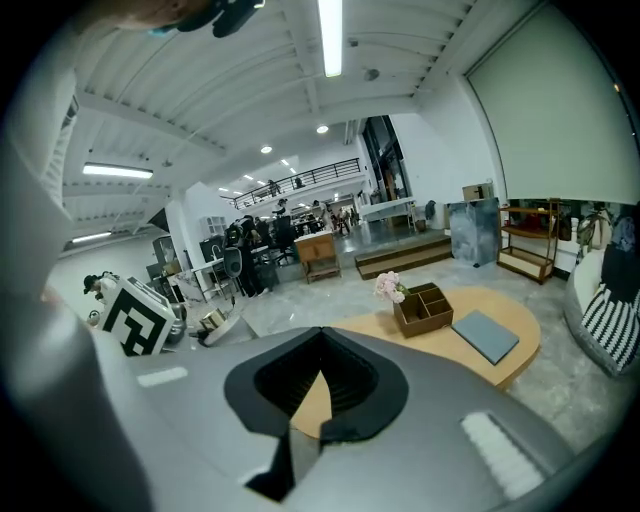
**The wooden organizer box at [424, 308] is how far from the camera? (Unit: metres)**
0.48m.

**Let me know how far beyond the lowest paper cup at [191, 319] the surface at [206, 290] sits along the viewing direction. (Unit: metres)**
Not in the image.

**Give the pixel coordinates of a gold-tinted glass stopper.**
Not in this picture.

